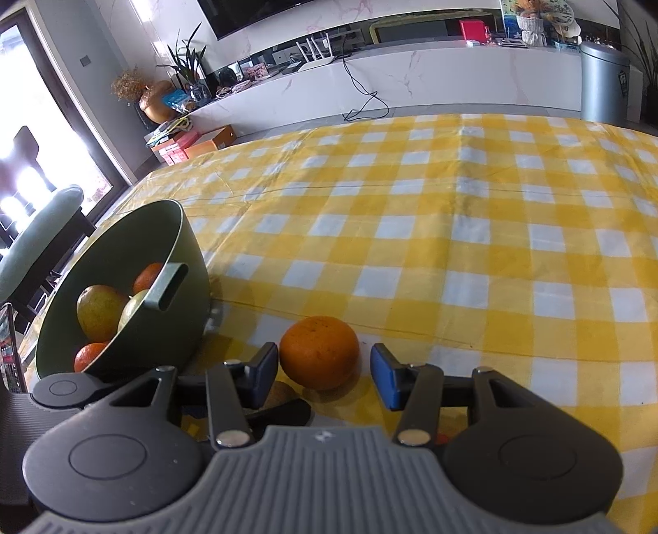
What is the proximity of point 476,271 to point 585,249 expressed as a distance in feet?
0.31

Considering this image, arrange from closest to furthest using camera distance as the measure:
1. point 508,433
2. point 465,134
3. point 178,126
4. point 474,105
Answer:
point 508,433
point 465,134
point 474,105
point 178,126

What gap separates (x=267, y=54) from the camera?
1.56 m

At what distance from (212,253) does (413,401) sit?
277 millimetres

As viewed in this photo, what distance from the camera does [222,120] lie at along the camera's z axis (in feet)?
5.83

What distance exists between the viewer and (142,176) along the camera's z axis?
2.29 metres

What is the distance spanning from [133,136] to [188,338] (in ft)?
9.11

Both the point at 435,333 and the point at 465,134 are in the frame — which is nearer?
the point at 435,333

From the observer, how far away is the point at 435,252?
212 mm

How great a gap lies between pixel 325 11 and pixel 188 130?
122.3cm

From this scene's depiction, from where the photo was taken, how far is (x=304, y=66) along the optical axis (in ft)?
4.63

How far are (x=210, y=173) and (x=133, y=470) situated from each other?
1.641ft

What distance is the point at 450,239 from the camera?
8.47 inches

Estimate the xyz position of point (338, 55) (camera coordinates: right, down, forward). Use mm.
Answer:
(73, -1202, 1365)

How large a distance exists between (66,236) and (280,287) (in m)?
0.89

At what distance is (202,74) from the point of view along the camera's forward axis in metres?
1.71

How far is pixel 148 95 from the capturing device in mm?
1700

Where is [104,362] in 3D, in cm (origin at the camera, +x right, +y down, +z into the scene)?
(-12.8, 5.0, 14.1)

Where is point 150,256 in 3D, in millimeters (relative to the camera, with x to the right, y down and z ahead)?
(-184, -21, 290)

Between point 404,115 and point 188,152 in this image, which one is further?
point 188,152

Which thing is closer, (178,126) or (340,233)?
(340,233)

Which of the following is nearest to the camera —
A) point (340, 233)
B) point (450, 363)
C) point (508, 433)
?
point (508, 433)

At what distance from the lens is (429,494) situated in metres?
0.04
